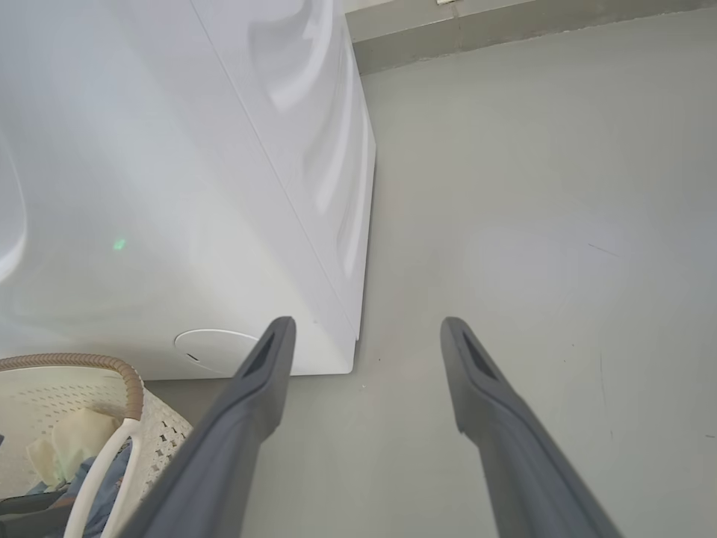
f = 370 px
Q1. What depth would a depth sensor at the camera report for the spot at (96, 255)?
(a) 82.4 cm
(b) 160.1 cm
(c) 21.8 cm
(d) 42.4 cm
A1. (c) 21.8 cm

Q2. Tell me the distance between the spot at (674, 200) and the washing machine located at (177, 186).
(a) 49.7 cm
(b) 26.5 cm
A2. (a) 49.7 cm

Q3. In three-dimensional space, how far apart are the spot at (404, 220) and the spot at (212, 130)?
(a) 131.2 cm
(b) 68.2 cm
(c) 252.3 cm
(d) 35.5 cm
A3. (d) 35.5 cm

